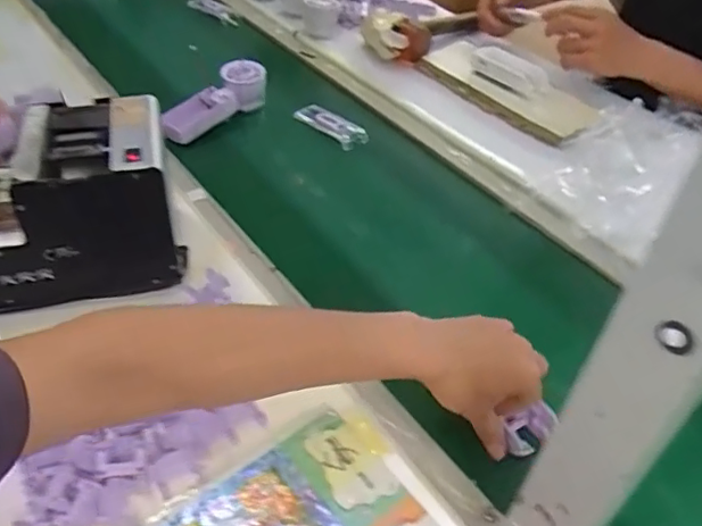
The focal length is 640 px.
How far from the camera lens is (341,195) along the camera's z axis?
779mm

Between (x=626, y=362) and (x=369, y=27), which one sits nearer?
(x=626, y=362)

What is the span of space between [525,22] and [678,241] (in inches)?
34.50

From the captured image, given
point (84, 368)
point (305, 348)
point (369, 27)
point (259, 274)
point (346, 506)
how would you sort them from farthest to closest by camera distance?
point (369, 27) > point (259, 274) > point (346, 506) > point (305, 348) > point (84, 368)

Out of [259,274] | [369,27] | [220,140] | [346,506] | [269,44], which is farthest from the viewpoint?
[269,44]

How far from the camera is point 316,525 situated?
0.460m

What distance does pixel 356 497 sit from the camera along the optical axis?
47.5 centimetres

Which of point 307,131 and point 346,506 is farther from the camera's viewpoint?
point 307,131

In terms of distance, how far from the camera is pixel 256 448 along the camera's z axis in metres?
0.497

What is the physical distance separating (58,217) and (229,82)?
1.413ft

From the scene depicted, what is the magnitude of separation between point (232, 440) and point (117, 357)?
0.196 meters

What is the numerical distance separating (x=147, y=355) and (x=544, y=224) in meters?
0.547

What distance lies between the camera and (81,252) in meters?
0.567

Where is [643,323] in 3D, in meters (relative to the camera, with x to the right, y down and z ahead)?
(0.121, 0.025, 0.276)

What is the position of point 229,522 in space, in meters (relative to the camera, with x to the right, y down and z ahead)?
(-0.087, 0.185, 0.454)

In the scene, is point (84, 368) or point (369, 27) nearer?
point (84, 368)

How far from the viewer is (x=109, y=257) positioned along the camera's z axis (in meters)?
0.577

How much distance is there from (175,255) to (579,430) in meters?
0.401

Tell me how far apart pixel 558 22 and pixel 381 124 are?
12.29 inches

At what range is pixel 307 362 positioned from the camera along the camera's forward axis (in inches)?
16.03

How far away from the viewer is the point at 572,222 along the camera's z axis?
2.479 feet

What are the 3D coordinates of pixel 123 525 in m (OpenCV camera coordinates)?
(-0.162, 0.187, 0.448)

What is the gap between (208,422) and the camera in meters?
0.498
